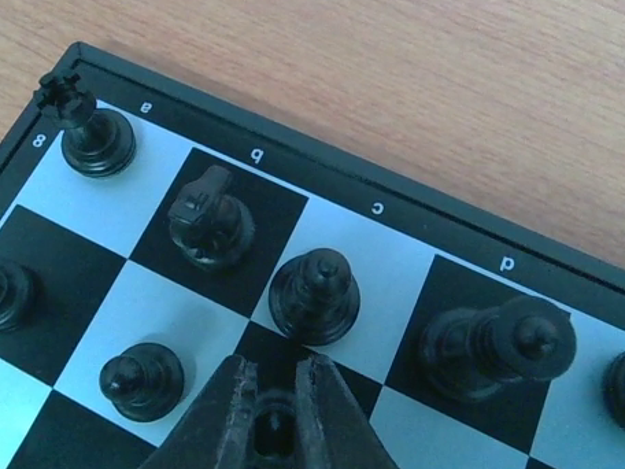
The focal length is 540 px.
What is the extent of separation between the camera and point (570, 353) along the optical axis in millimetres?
83

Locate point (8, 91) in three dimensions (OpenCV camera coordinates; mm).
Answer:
(-90, -42, 150)

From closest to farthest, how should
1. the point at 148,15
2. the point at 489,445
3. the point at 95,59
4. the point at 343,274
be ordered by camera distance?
the point at 343,274 < the point at 489,445 < the point at 95,59 < the point at 148,15

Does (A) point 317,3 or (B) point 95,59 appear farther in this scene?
(A) point 317,3

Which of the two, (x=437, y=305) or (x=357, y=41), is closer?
(x=437, y=305)

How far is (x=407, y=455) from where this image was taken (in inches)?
4.45

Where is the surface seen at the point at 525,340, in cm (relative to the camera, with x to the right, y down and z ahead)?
(3.1, 1.5, 8.2)

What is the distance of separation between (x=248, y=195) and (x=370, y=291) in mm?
36

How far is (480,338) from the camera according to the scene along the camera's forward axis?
9.1cm

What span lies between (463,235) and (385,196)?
20 mm

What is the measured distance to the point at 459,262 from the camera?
125 mm

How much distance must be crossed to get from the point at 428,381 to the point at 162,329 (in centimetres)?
5.8

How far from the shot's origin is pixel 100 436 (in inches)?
4.37

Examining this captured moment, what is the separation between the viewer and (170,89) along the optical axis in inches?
5.30

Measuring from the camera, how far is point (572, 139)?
0.503 feet

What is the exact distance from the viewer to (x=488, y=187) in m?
0.148

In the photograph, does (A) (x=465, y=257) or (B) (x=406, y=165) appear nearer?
(A) (x=465, y=257)

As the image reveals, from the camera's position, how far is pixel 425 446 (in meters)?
0.114

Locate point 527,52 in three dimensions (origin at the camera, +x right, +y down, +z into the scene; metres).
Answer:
(0.064, -0.054, 0.161)

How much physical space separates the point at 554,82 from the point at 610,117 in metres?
0.018

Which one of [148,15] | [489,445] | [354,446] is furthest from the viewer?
[148,15]

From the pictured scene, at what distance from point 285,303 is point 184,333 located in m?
0.025
